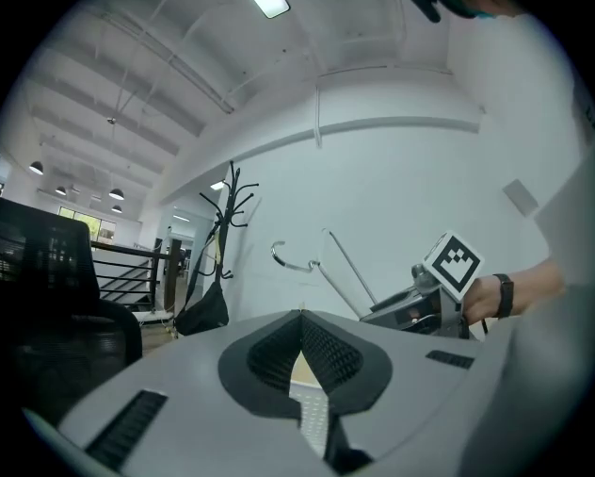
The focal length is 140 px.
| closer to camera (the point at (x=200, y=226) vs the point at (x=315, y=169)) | The point at (x=315, y=169). |
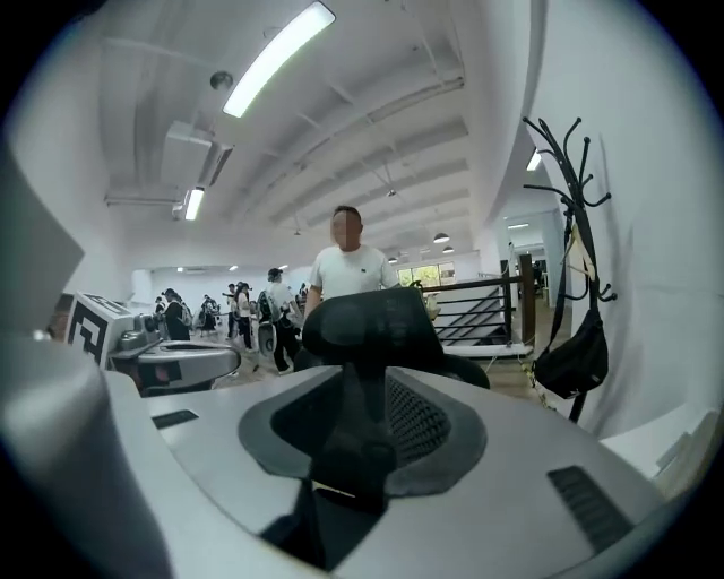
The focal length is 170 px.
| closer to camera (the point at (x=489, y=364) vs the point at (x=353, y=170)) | The point at (x=489, y=364). |
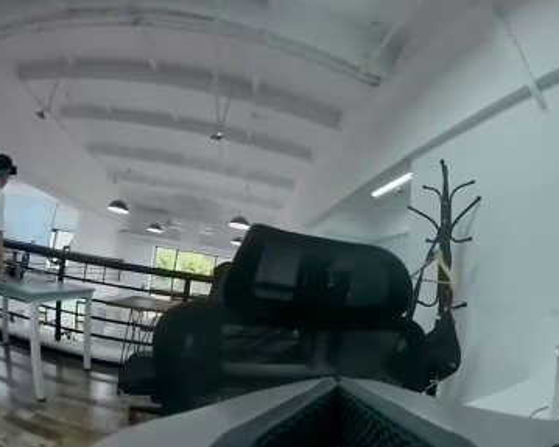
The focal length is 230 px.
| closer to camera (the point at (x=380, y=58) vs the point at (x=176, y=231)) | The point at (x=380, y=58). |
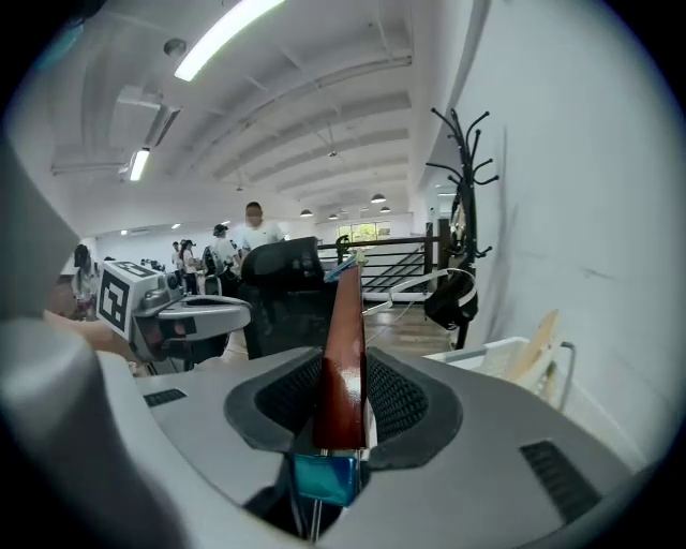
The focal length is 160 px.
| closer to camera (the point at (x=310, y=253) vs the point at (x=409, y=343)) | The point at (x=310, y=253). |
